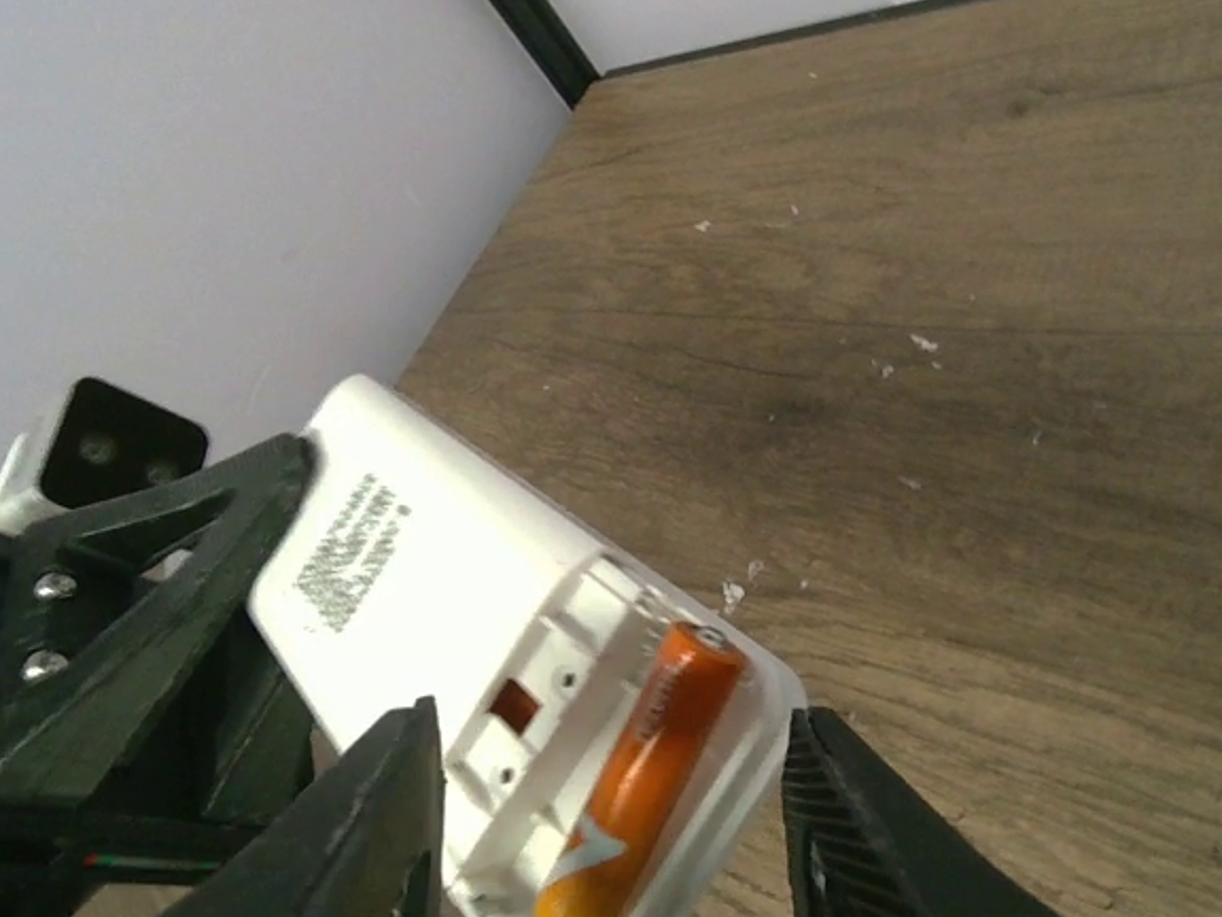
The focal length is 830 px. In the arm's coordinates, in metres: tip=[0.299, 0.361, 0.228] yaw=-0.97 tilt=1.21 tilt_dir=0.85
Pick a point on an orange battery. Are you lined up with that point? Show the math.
Orange battery: at (584, 896)
Going straight down, the gripper lands at: (669, 774)
Gap right in the image ~ -0.015 m
Gap up in the image ~ -0.011 m
Image right, in the arm's axes = (cos(yaw), sin(yaw)) = (cos(-0.97), sin(-0.97)) = (0.565, -0.825)
Image up, in the arm's axes = (-sin(yaw), cos(yaw)) = (0.825, 0.565)
Move = gap right * image right + gap up * image up = -0.015 * (0.565, -0.825) + (-0.011) * (0.825, 0.565) = (-0.018, 0.006) m
New position = tip + move = (0.299, 0.361) + (-0.018, 0.006) = (0.281, 0.367) m
Length of the move = sqrt((-0.018)**2 + 0.006**2) = 0.019 m
Lined up (within 0.02 m)? 0.019 < 0.02, so yes
